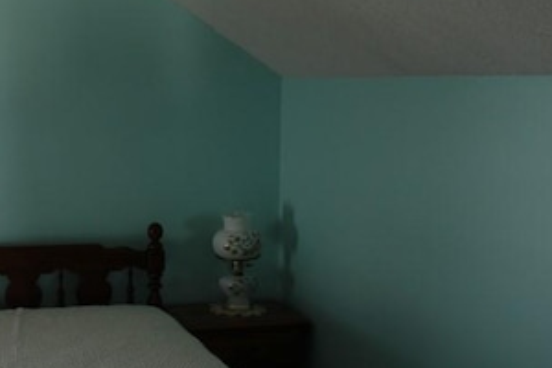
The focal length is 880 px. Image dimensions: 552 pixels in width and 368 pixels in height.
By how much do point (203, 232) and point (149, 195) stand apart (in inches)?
11.8

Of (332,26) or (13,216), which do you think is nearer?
(332,26)

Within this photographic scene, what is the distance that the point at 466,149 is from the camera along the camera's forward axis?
274cm

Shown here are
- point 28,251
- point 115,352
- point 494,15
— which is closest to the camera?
point 494,15

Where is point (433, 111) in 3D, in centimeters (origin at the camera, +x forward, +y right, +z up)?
(290, 50, 23)

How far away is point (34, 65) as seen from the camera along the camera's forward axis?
3605mm

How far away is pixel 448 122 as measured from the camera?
2.82 meters

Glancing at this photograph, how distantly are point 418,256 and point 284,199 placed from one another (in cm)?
112

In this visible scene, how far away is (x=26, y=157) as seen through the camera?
3639mm

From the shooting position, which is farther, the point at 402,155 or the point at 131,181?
the point at 131,181

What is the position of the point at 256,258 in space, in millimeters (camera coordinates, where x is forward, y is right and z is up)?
(3901, -88, -326)

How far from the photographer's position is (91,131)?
3.73 metres

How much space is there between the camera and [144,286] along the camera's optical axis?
389 cm

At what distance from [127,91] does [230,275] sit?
92 cm

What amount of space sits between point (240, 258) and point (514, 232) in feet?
4.71

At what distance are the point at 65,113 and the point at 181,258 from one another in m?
0.83

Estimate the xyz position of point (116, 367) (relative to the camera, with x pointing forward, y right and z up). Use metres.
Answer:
(2.75, -0.50, -0.58)

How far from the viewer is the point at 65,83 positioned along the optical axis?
3.66 m

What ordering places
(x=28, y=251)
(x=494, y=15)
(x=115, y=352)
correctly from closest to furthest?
(x=494, y=15)
(x=115, y=352)
(x=28, y=251)

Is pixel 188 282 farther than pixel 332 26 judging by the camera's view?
Yes

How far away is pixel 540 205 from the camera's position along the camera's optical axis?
2.44 meters

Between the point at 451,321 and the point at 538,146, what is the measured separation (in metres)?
0.65

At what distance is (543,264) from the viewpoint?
2.43 m
